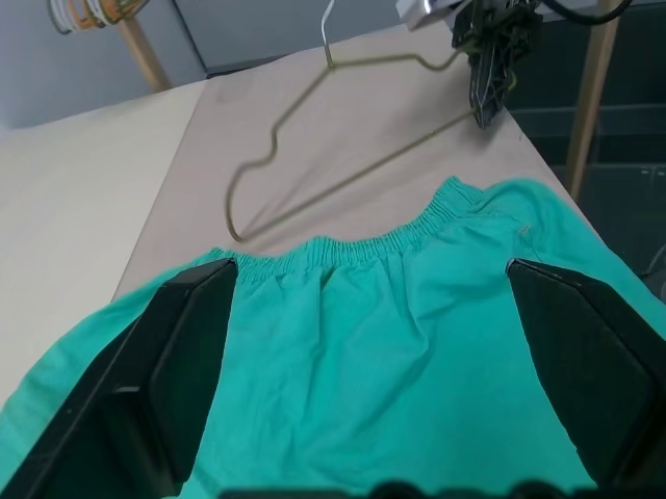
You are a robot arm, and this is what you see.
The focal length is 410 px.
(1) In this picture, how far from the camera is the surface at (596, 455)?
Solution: 0.071m
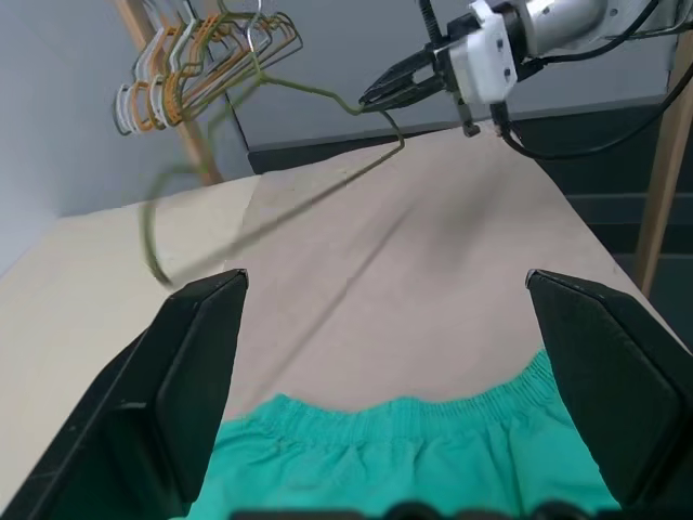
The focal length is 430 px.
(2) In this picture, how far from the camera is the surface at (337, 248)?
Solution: 0.469m
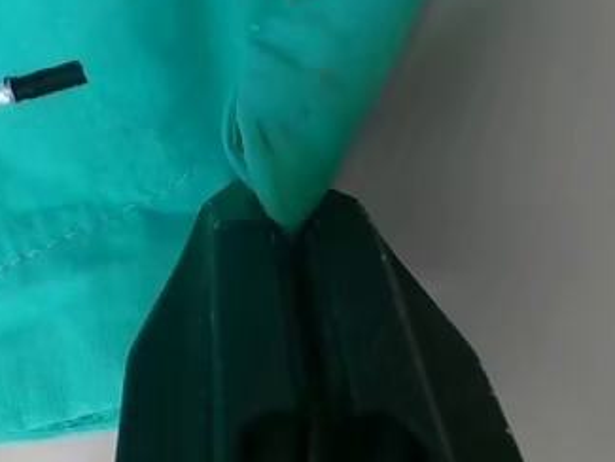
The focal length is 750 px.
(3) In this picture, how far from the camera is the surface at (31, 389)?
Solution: 0.118m
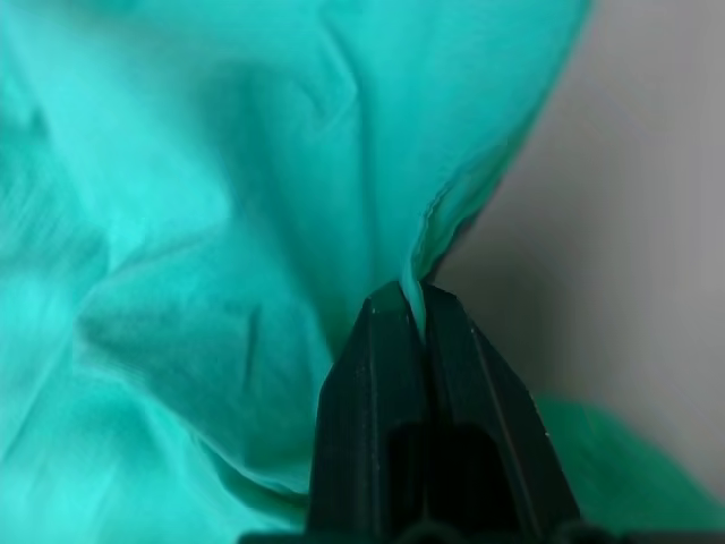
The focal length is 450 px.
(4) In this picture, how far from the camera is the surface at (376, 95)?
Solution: 0.099m
